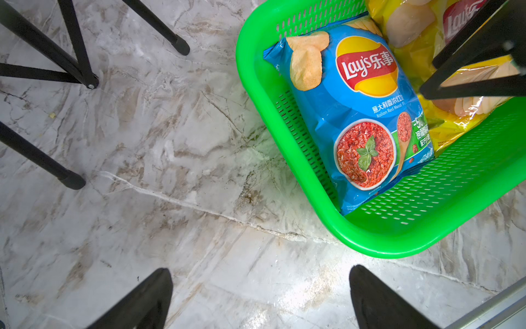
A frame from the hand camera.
<question>Vertical direction only, in the image: which way is the yellow bag at x=419, y=24 from the basket at x=397, y=225, up or down?</question>
<answer>up</answer>
<question>The location of the blue chip bag at x=359, y=104: how do I move the basket at x=397, y=225 there, using the camera's left/right, up/down and forward/back? (Unit: millimetres)</question>
<answer>29 to the left; 112 up; 14 forward</answer>
